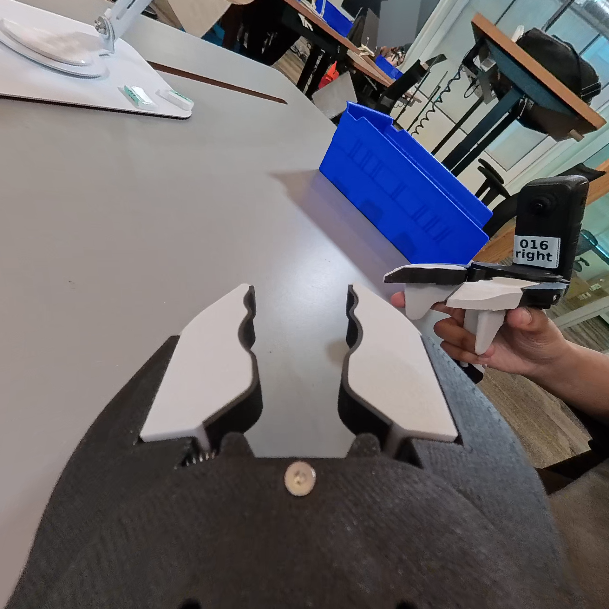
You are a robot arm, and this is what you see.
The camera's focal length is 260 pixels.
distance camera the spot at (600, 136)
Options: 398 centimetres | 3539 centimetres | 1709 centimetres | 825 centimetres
398 centimetres
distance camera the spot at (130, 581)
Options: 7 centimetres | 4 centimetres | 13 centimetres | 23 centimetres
4 centimetres
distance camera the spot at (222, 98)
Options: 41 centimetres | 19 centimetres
41 centimetres
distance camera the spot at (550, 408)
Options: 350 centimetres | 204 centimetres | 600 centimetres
204 centimetres
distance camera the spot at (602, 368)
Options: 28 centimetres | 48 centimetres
28 centimetres
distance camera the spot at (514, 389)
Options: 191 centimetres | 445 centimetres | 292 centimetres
191 centimetres
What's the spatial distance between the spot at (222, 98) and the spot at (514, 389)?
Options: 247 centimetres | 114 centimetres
247 centimetres
